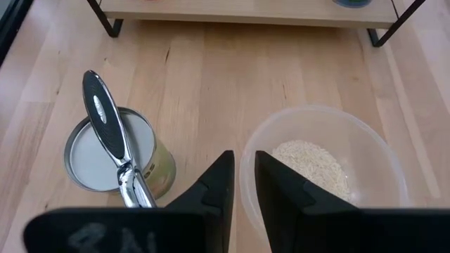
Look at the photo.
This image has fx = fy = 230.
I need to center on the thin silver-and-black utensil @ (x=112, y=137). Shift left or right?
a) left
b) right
a
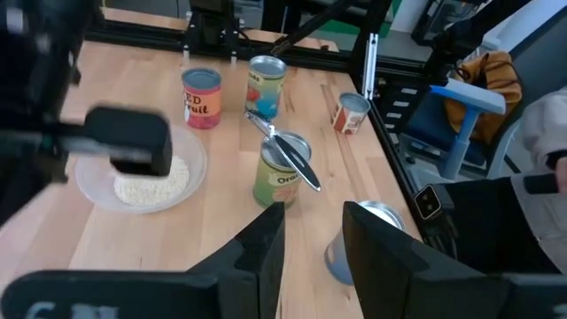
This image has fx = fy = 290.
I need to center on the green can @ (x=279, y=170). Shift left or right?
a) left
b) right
a
